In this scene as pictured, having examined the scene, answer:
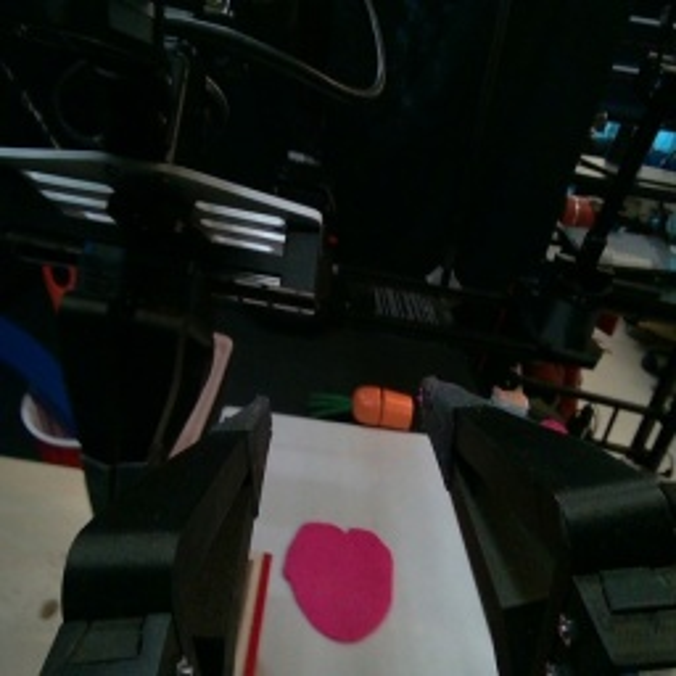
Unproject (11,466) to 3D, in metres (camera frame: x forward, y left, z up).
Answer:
(0.256, 0.205, -0.060)

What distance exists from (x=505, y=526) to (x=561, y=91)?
38.49 inches

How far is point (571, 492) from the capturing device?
0.076 metres

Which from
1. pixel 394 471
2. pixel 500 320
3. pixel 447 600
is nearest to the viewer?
pixel 447 600

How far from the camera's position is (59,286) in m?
0.326

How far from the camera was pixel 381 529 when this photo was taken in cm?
43.3

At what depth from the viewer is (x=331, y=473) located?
47.6 cm

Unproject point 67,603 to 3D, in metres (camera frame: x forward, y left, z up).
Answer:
(0.069, 0.046, -0.034)

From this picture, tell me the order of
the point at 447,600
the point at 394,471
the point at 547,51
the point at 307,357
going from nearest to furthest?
the point at 447,600
the point at 394,471
the point at 307,357
the point at 547,51

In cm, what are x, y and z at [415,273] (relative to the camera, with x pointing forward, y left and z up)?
(102.1, -19.1, 12.0)

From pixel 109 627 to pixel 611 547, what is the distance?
0.087 meters

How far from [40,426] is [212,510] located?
0.936 ft

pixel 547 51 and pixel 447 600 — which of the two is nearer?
pixel 447 600

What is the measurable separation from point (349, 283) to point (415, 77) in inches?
13.84

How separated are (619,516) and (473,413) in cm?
4.3

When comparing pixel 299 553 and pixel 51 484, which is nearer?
pixel 51 484

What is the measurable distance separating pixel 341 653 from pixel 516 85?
88.9 centimetres

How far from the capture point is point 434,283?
1.001 metres

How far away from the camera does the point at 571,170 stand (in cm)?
92.9

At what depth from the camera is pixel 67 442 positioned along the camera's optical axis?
280mm

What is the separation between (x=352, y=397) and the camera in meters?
0.573

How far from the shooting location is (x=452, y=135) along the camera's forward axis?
35.39 inches

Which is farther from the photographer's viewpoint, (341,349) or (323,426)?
(341,349)
